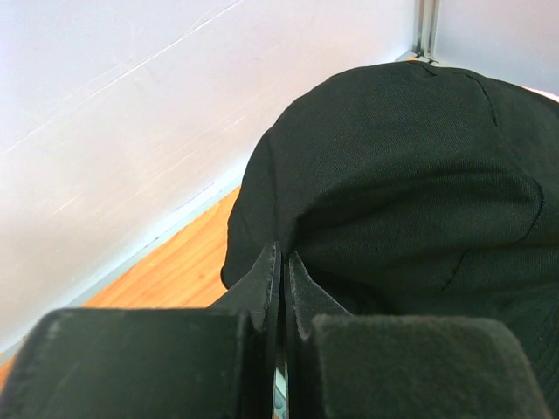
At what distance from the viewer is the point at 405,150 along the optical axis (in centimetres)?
14.1

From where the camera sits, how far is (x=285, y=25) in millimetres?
483

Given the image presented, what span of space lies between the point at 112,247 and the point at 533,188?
0.55 metres

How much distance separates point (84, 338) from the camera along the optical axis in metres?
0.03

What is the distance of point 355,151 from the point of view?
14.5 centimetres

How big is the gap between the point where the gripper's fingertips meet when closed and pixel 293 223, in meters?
0.02

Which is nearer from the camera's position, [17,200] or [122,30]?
[122,30]

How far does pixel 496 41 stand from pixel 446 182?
57.4cm

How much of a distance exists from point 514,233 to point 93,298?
0.56 meters

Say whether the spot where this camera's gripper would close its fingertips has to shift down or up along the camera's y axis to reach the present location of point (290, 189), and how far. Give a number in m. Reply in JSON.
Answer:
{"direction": "up", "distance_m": 0.028}

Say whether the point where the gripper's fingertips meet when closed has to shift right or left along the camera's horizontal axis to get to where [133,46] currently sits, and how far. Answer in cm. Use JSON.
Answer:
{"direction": "left", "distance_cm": 17.2}

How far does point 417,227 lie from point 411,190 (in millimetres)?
16

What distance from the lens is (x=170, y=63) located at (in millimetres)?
420

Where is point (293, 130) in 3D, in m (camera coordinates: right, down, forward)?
(0.004, -0.040, 0.168)

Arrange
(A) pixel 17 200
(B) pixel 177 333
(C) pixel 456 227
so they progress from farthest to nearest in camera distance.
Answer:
(A) pixel 17 200 > (C) pixel 456 227 > (B) pixel 177 333

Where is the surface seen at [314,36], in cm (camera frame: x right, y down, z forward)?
(4.5, -27.2, 52.2)

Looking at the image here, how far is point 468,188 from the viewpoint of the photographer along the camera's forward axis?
144mm

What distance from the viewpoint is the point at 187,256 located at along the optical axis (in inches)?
20.73

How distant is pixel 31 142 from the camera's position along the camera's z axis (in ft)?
1.25

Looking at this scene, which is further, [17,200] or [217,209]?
[217,209]

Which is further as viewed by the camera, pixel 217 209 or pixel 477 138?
pixel 217 209

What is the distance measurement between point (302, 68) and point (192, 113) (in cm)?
19.5

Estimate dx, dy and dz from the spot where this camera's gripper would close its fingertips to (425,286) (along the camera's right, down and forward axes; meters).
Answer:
(0.063, 0.014, 0.000)

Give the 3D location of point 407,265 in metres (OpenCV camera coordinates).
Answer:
(0.052, 0.023, 0.145)

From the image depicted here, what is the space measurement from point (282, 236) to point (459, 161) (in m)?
0.08

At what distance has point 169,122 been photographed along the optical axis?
46.6 cm

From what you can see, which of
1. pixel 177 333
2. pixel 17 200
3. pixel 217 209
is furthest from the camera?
pixel 217 209
